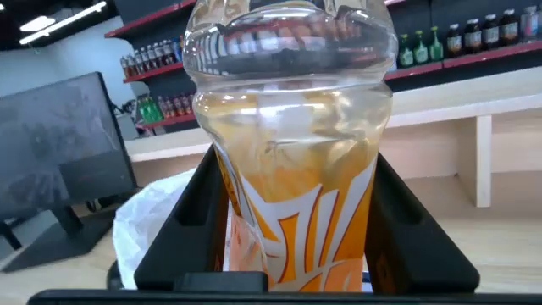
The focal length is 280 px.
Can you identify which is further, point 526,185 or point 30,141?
point 30,141

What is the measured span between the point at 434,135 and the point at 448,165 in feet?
0.243

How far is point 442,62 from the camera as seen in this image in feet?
5.194

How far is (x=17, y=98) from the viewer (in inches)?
25.99

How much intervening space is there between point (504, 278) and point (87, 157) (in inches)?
31.77

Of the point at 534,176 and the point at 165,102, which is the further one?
the point at 165,102

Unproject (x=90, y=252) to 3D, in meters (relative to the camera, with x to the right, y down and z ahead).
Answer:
(-0.424, 0.240, 0.659)

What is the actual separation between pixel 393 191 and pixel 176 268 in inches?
2.78

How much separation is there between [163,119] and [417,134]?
6.559 feet

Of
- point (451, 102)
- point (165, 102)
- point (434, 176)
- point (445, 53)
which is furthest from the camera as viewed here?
point (165, 102)

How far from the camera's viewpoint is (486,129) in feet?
1.283

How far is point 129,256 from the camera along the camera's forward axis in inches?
17.00

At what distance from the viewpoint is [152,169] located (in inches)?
31.12

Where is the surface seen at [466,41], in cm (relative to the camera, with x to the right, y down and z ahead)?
(112.0, -62.9, 153.2)

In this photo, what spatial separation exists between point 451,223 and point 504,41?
1610mm

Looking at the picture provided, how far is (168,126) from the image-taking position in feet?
7.366

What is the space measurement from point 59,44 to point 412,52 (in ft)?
13.881

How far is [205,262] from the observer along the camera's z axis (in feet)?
0.229

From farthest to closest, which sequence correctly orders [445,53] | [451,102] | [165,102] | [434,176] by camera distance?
[165,102] → [445,53] → [434,176] → [451,102]

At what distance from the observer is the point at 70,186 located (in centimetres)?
67.7

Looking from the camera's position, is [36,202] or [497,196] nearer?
[497,196]

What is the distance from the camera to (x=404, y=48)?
167.2cm

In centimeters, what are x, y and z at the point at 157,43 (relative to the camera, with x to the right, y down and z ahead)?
(-77.5, -77.3, 194.9)
